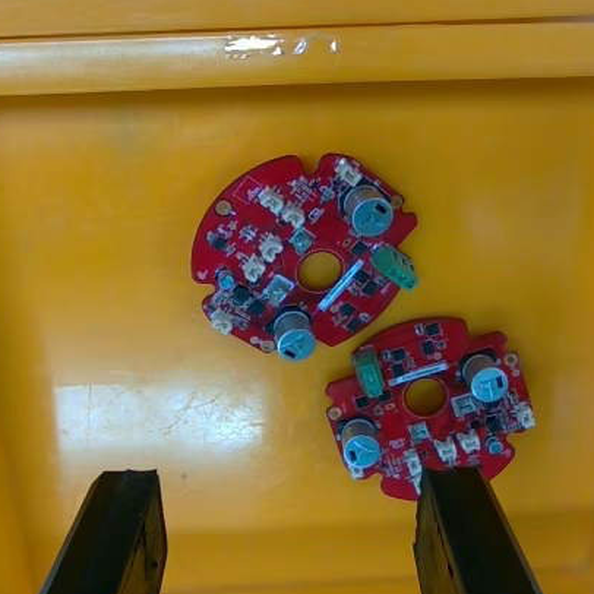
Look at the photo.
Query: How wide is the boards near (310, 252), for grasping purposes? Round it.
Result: It's about 9cm across.
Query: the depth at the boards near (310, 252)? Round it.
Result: I'd estimate 24cm.
